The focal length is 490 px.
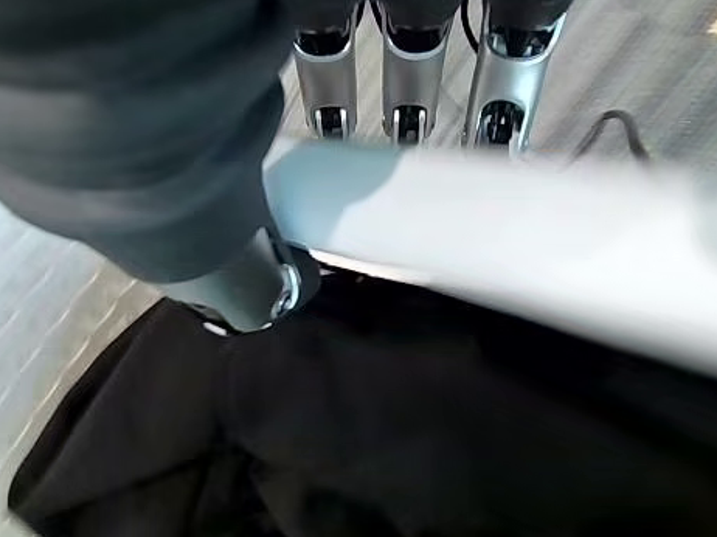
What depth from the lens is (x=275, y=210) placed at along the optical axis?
0.312ft

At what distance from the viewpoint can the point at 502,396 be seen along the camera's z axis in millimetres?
166

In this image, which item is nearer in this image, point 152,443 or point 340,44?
point 340,44

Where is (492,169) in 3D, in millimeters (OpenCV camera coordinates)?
(23, -17, 81)

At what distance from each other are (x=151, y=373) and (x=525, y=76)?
0.164 meters

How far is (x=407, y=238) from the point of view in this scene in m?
0.085

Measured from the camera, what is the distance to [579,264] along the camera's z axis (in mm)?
74

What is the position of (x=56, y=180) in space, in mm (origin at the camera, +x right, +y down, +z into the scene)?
(-31, -9, 51)

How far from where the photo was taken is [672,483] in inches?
6.02

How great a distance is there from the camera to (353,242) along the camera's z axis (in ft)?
0.292

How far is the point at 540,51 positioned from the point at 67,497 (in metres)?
0.209

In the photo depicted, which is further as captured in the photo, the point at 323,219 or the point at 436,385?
the point at 436,385

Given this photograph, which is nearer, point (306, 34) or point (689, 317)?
point (689, 317)

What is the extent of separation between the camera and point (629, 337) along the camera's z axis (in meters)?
0.075

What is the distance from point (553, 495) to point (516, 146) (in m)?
0.130

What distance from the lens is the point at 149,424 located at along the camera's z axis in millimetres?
184
